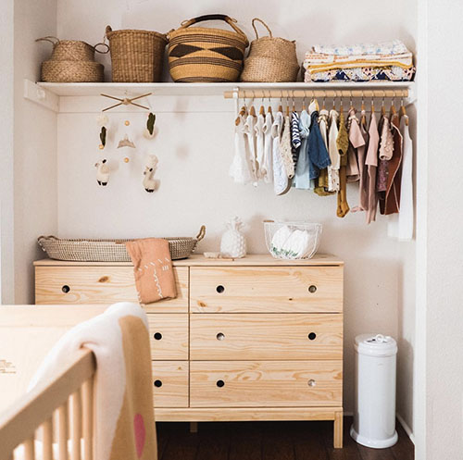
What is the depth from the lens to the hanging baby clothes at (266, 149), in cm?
260.2
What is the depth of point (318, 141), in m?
2.55
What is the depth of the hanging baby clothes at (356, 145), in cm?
260.0
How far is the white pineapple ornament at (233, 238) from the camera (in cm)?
267.4
